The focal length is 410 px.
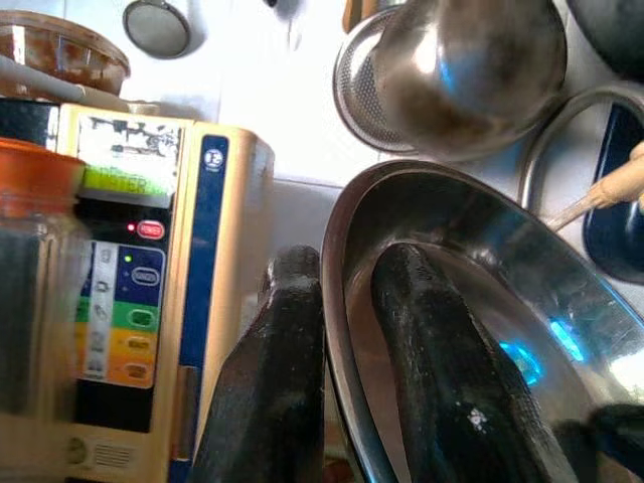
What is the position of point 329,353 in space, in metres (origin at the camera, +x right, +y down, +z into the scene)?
(0.001, 0.020, 0.074)

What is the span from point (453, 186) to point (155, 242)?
20.9 centimetres

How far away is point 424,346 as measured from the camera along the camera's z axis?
66mm

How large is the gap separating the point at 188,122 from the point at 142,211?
71 mm

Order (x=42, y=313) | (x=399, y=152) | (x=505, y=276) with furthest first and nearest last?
(x=399, y=152)
(x=42, y=313)
(x=505, y=276)

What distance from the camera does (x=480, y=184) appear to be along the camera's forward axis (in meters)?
0.186

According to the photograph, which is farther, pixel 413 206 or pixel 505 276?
pixel 505 276

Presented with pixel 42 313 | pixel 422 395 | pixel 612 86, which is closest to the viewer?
pixel 422 395

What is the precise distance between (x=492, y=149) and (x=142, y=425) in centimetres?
37.8

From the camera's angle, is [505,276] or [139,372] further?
[139,372]

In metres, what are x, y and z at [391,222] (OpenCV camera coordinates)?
(0.029, -0.008, 0.171)

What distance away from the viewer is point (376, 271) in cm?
10.1

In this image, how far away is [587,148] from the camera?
463 millimetres

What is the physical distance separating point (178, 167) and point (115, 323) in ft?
0.395

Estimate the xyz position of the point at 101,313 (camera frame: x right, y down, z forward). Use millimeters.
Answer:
(-158, 52, 291)

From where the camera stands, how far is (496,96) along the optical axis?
34.4 cm

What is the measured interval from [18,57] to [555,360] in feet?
1.468

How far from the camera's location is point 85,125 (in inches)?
11.35

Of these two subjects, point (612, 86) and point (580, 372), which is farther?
point (612, 86)

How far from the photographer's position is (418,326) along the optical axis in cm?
7.0

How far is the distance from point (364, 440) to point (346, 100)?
1.395 feet

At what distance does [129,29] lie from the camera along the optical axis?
0.464 meters

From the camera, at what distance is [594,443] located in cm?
16.2
